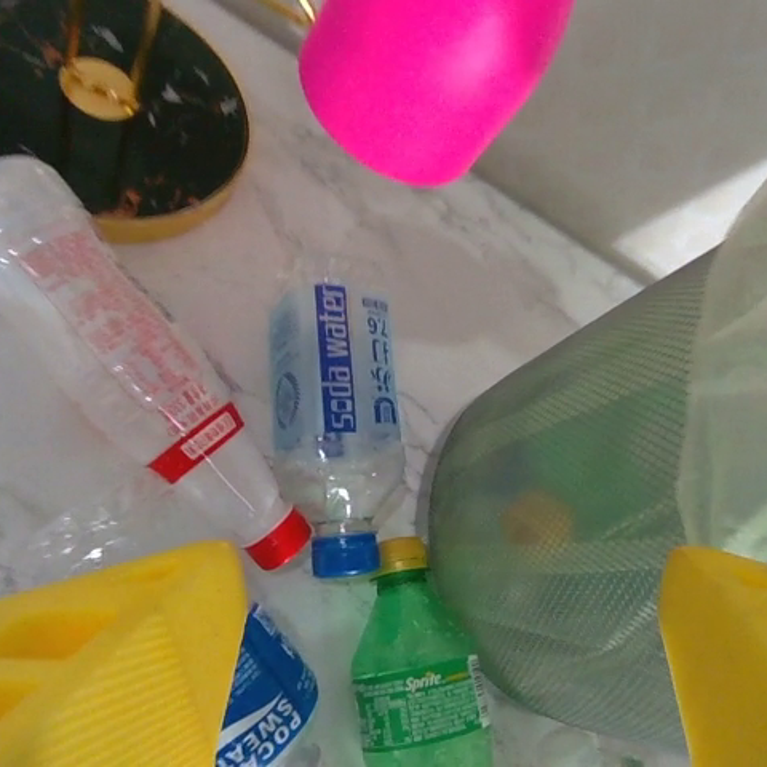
1. how far forward along the tool axis is the green Sprite bottle relative to the finger tips
11.1 cm.
2. left or right of the jaws: the green Sprite bottle
Left.
3. To point my fingers straight at the green Sprite bottle, up or down in my image?
Down.
